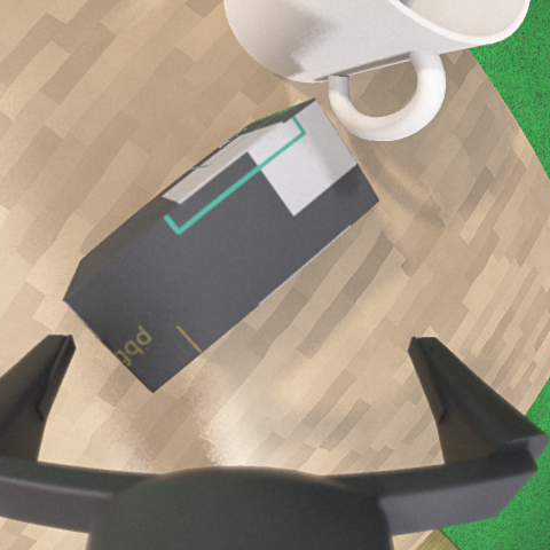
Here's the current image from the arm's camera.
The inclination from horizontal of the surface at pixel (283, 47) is 87 deg.
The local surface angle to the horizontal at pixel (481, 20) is 87 deg.
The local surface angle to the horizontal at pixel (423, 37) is 87 deg.
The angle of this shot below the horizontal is 66 deg.
